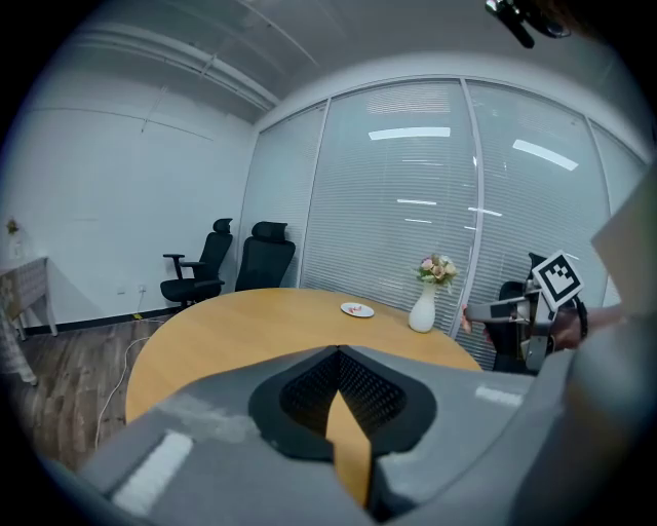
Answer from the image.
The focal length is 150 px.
distance from camera to point 374,312?
0.694 metres
Depth of point 391,199 from the viewer?
0.825 metres
distance from camera to point 263,274?
1.147 metres
Now find how far point 374,342 is from point 206,248.
1.892 metres
Of point 374,342 and point 286,223, which is a longer way from the camera?
point 286,223
Would point 313,261 be farther from the viewpoint than point 206,248? (Y/N)
N
